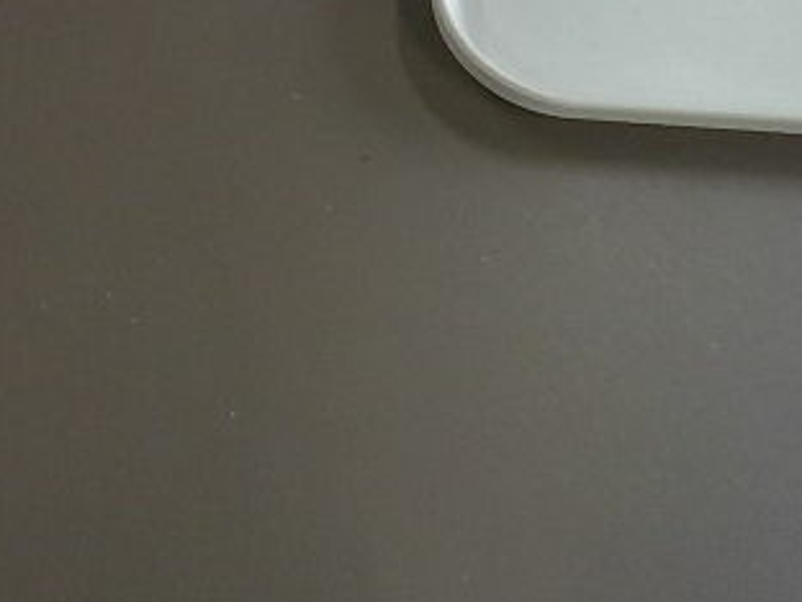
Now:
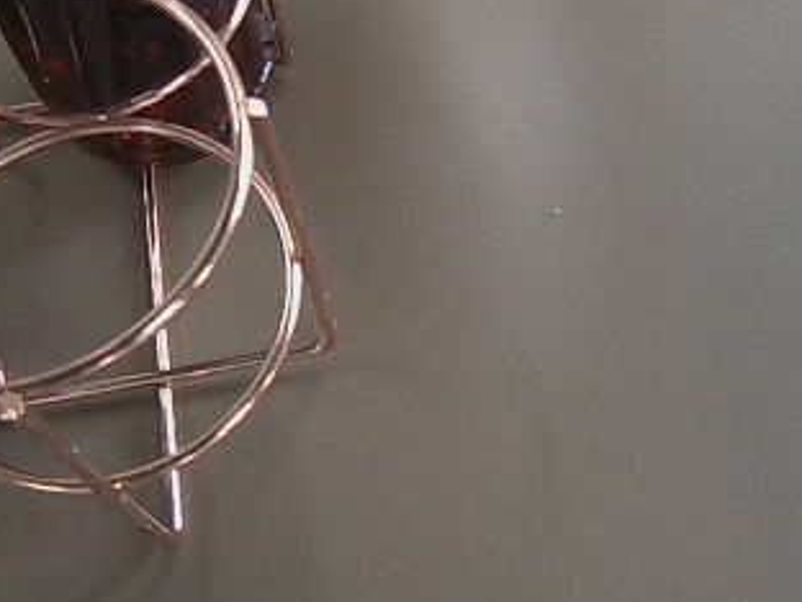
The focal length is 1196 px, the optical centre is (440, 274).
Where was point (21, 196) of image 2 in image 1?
out of view
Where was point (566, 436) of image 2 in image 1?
out of view
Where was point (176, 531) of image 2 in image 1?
out of view
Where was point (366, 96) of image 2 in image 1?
out of view
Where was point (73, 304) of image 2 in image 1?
out of view
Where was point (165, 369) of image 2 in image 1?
out of view
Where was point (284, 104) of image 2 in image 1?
out of view
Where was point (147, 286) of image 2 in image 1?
out of view
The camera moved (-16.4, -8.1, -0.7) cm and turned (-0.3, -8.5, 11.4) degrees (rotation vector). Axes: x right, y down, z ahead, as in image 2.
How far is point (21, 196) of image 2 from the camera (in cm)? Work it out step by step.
Match in image 1: out of view, so can't triangulate
Depth ≈ 33.4 cm
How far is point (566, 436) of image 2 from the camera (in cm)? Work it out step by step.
Match in image 1: out of view, so can't triangulate
Depth ≈ 30.3 cm
